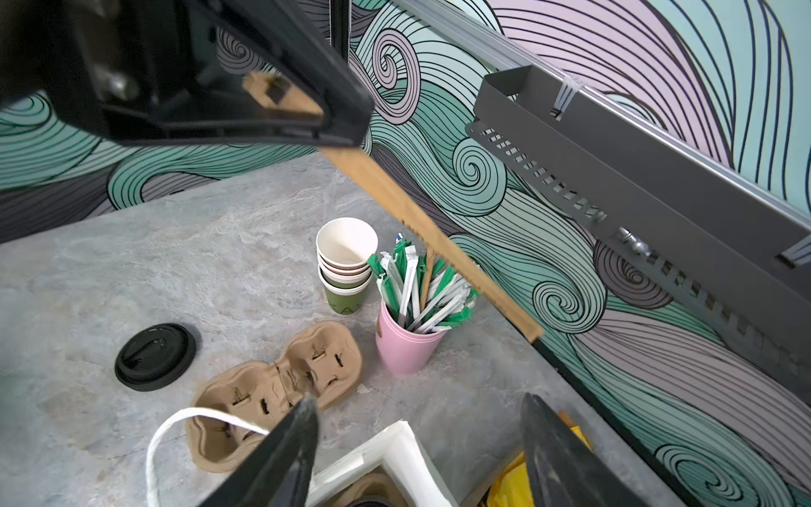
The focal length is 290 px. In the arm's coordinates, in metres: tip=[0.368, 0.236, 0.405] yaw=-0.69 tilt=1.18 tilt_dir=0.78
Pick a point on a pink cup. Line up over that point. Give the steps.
Pink cup: pixel (406, 349)
Where the gripper would land: (358, 468)
Error right in the picture ≈ 0.062 m
Error up in the picture ≈ 0.139 m
Picture right, in the arm's axes = (cos(yaw), sin(yaw)) = (cos(-0.69), sin(-0.69)) = (0.771, -0.637)
Picture up, in the arm's axes = (-sin(yaw), cos(yaw)) = (0.637, 0.771)
Move = error right · picture right + error up · picture up = 0.062 · (0.771, -0.637) + 0.139 · (0.637, 0.771) = (0.136, 0.068) m
Target = tip + move = (0.368, 0.236) + (0.136, 0.068) = (0.504, 0.304) m
Length of the move = √(0.136² + 0.068²) = 0.152 m
Lined up to begin with (within 0.02 m)? 0.152 ≥ 0.02, so no
